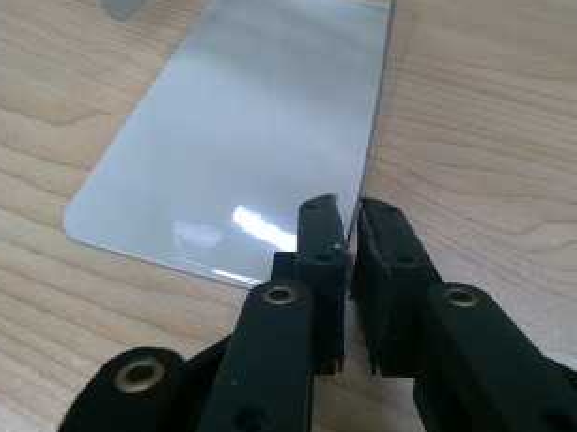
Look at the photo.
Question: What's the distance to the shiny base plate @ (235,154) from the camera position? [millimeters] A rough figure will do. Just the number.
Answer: 136

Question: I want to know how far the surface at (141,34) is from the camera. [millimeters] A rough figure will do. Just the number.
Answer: 174

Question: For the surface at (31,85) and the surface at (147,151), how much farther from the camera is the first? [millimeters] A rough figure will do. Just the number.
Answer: 22

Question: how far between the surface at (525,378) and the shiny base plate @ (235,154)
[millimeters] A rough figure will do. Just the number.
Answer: 107

